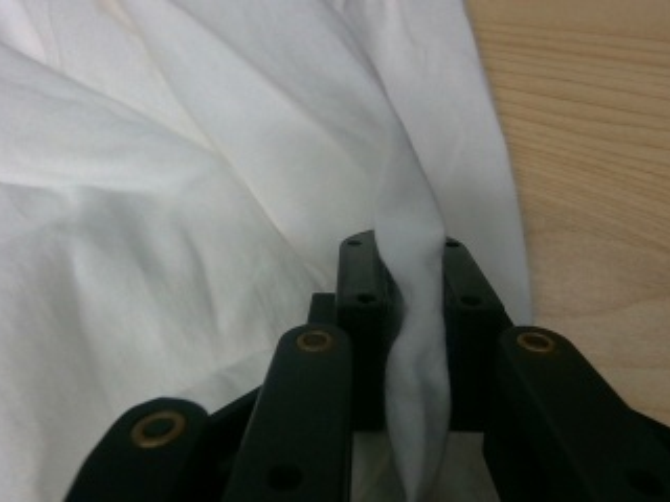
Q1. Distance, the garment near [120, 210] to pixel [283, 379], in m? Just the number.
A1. 0.112

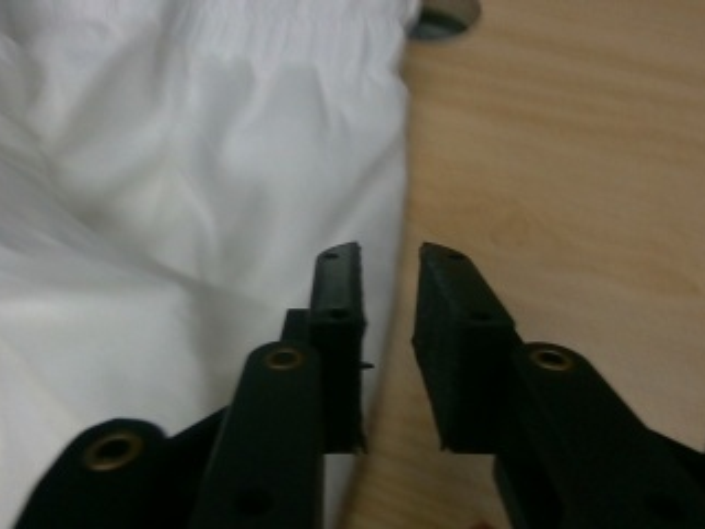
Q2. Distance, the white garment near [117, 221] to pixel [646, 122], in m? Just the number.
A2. 0.212

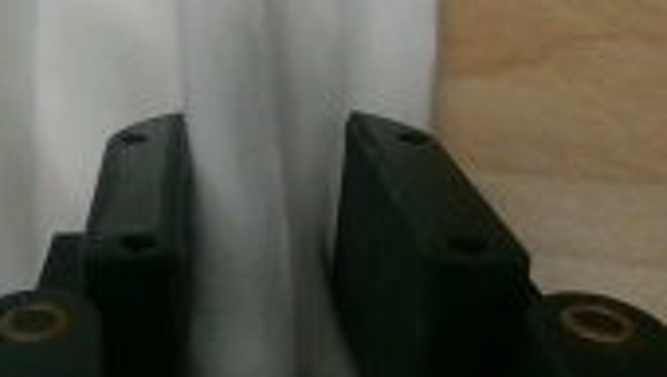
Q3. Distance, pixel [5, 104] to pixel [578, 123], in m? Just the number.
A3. 0.090

